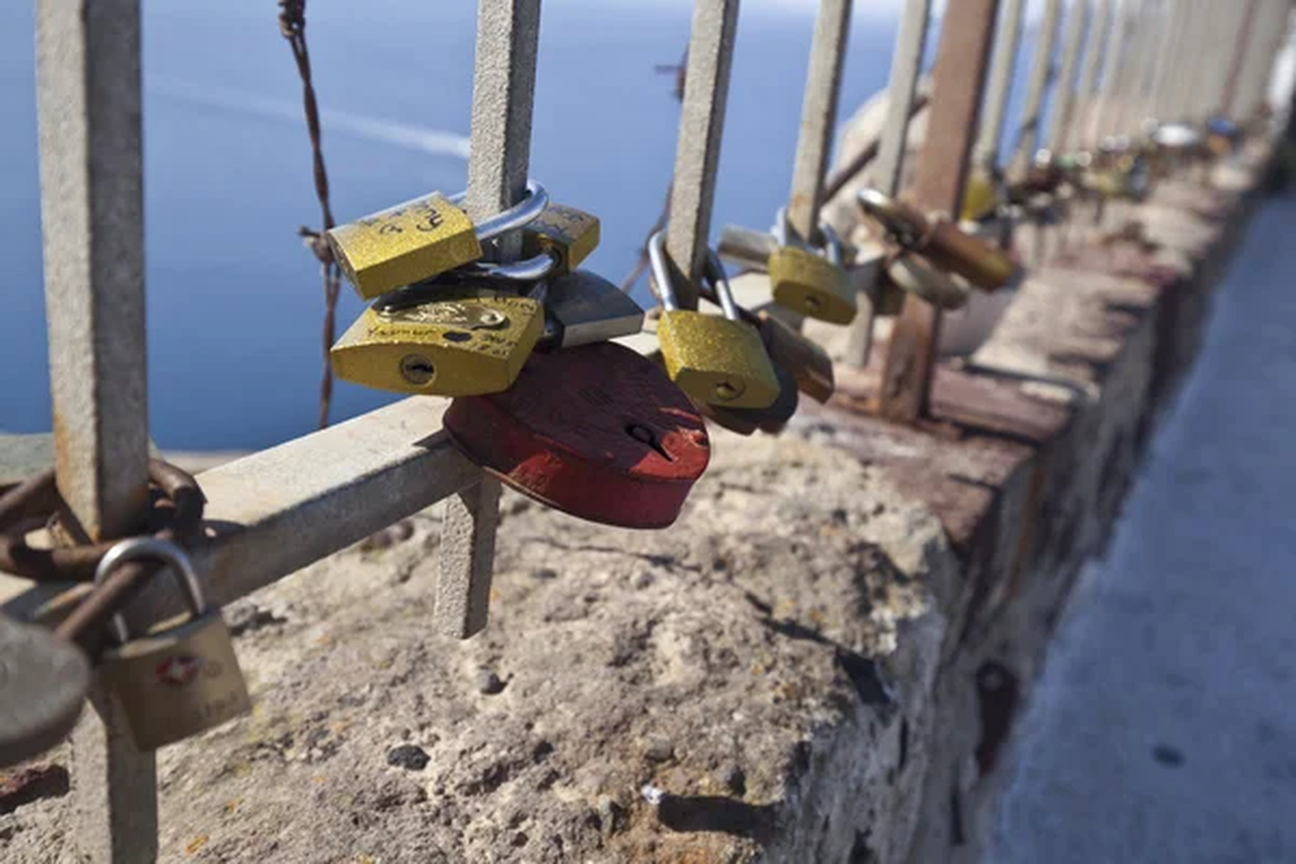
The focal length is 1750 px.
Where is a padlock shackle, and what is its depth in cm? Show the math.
Location: (156, 554)
Edge pixels: (100, 560), (201, 586)
Size in pixels = √((201 - 100)² + (586 - 560)²) = 104 px
True size ≈ 2.2 cm
Depth = focal length · true size / size in pixels = 1750 · 2.2 / 104 = 37.0 cm
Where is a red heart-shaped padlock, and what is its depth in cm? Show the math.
Location: (588, 437)
Edge pixels: (448, 411), (709, 459)
Size in pixels = √((709 - 448)² + (459 - 411)²) = 265 px
True size ≈ 6.9 cm
Depth = focal length · true size / size in pixels = 1750 · 6.9 / 265 = 45.6 cm
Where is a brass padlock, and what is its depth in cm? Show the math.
Location: (422, 240)
Edge pixels: (338, 264), (547, 204)
Size in pixels = √((547 - 338)² + (264 - 204)²) = 217 px
True size ≈ 5.3 cm
Depth = focal length · true size / size in pixels = 1750 · 5.3 / 217 = 42.7 cm
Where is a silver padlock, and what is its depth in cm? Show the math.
Location: (173, 659)
Edge pixels: (147, 538), (189, 737)
Size in pixels = √((189 - 147)² + (737 - 538)²) = 203 px
True size ≈ 4.3 cm
Depth = focal length · true size / size in pixels = 1750 · 4.3 / 203 = 37.1 cm
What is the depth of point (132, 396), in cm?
37.5
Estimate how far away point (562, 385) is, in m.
0.466
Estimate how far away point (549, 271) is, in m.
0.472
